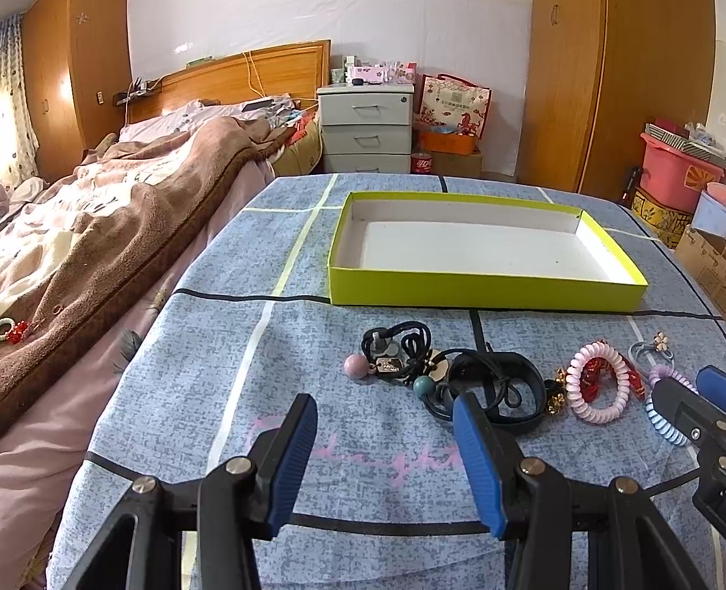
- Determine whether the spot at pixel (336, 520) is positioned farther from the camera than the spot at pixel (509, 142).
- no
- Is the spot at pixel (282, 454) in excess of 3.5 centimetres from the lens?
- yes
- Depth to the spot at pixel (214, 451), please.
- 15.9 centimetres
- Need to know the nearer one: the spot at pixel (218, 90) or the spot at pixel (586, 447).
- the spot at pixel (586, 447)
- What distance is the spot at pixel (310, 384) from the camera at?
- 20.0 centimetres
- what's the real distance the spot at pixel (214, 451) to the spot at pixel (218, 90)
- 201.4 centimetres
